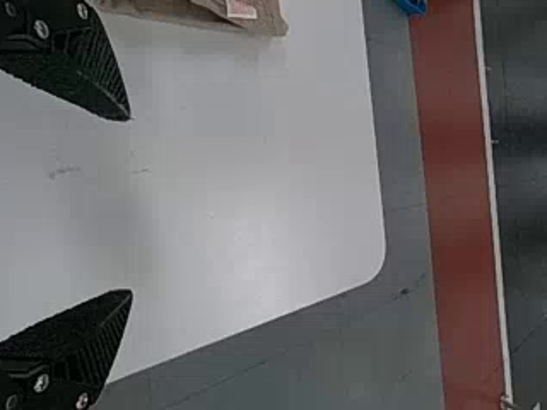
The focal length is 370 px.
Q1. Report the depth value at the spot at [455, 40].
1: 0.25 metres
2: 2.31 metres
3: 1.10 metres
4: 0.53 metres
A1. 2

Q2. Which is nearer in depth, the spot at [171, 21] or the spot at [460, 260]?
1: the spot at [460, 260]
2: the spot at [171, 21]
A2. 2

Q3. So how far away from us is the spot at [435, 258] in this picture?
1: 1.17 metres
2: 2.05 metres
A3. 2

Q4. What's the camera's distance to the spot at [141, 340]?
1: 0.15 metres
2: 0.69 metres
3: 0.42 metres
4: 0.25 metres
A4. 4

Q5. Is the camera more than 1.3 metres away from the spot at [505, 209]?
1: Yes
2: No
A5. 1

